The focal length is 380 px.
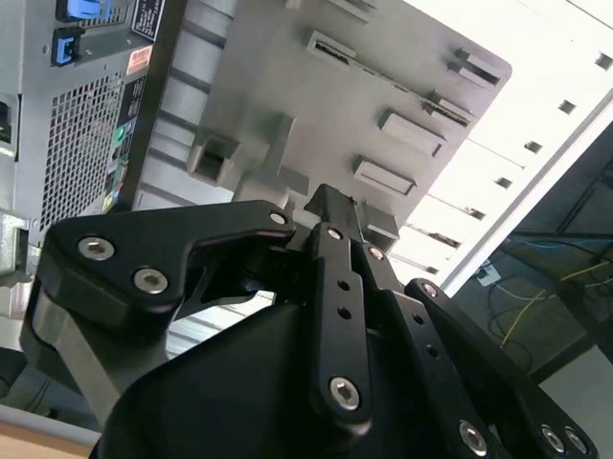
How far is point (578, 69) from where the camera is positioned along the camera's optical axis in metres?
0.305

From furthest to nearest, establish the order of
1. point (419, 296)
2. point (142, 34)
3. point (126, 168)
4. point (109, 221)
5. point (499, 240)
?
point (499, 240) > point (126, 168) > point (142, 34) > point (419, 296) > point (109, 221)

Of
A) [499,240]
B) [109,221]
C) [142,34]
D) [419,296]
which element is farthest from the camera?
[499,240]

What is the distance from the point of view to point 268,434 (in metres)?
0.060

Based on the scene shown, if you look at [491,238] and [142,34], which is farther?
[491,238]

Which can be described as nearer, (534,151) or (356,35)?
(356,35)

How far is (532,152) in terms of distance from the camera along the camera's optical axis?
344 mm

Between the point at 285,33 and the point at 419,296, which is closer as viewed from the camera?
the point at 419,296

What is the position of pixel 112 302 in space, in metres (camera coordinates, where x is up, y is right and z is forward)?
(-0.014, -0.035, 0.068)

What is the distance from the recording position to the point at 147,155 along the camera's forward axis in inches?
14.07

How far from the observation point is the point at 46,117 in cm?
19.2

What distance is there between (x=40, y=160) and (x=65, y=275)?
0.172m

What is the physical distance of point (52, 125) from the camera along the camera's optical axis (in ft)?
0.661

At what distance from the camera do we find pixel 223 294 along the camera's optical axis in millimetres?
113

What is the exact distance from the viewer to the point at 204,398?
0.061m

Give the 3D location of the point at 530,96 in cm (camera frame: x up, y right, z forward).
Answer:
(11.1, 19.1, 31.8)

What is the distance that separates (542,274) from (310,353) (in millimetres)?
1553

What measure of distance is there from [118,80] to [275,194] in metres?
0.144

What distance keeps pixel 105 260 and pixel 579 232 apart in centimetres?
149.7

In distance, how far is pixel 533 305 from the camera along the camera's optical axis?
147.7 centimetres

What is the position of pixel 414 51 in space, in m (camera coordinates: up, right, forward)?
(0.138, 0.085, 0.295)

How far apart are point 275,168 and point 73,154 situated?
129 millimetres
